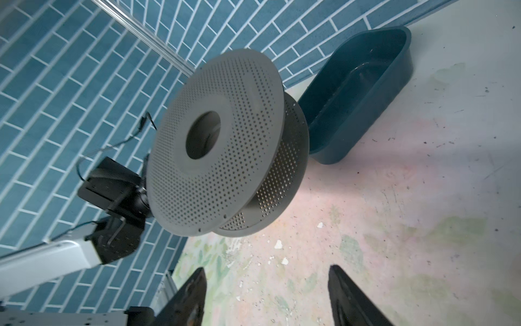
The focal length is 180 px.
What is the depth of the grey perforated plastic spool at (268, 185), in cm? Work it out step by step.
Real size ≈ 14.9 cm
Opposite edges: (243, 236), (304, 116)
Size in the image = sqrt((304 - 243)^2 + (236 - 116)^2) = 135 px
Distance = focal length * real size / size in the image = 180 * 14.9 / 135 = 19.9 cm
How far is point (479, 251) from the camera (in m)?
0.182
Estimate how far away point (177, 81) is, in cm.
76.8
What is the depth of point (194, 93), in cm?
23.0
